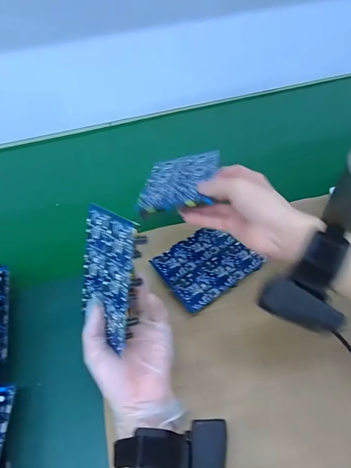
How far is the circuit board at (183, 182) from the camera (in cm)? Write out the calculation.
Opposite edges: (139, 211), (219, 151)
True span ~ 12.9 cm
Span in pixels = sqrt((219 - 139)**2 + (211 - 151)**2) = 100 px
Focal length ~ 310 px
Distance from the camera = focal length * true span / span in pixels = 310 * 12.9 / 100 = 40.0 cm
